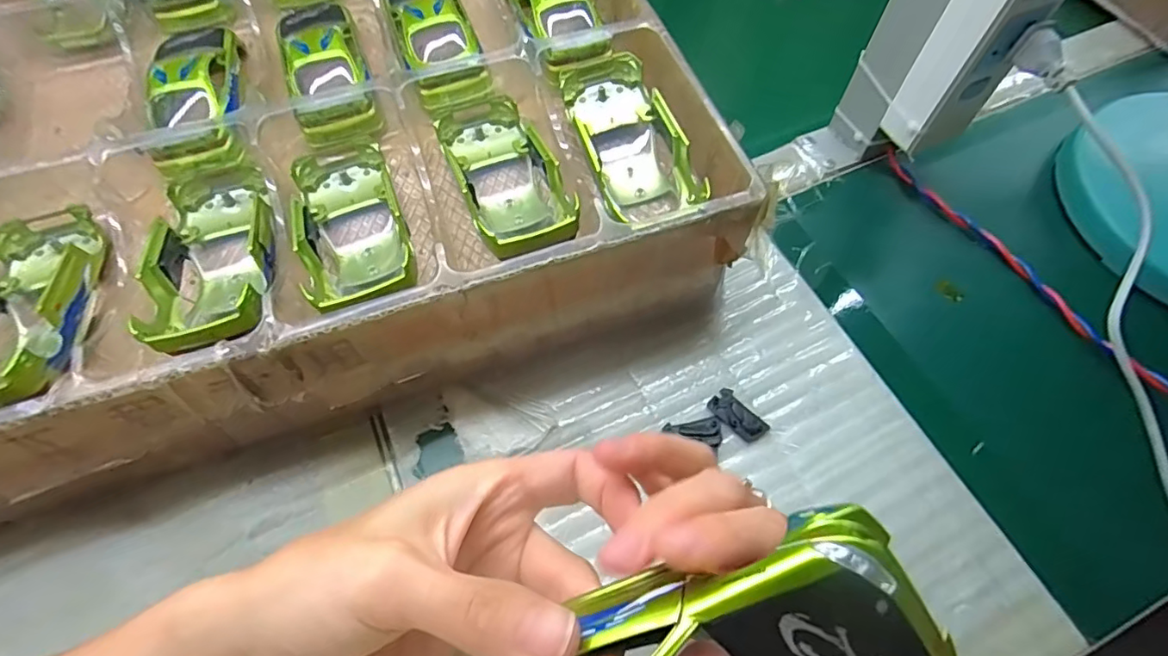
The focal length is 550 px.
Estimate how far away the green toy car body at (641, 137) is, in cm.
33.5
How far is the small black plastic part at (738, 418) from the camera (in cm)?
31.9
